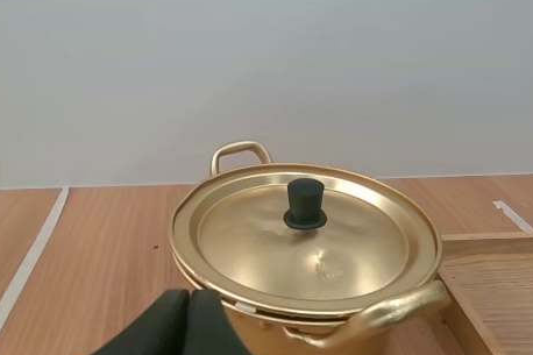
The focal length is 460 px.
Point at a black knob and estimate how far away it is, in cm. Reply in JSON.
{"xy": [304, 204], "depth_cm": 27.3}
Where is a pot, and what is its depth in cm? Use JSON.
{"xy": [325, 326], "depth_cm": 21.7}
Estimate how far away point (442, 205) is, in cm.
45.5
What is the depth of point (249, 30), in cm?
42.1
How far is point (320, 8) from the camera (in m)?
0.415
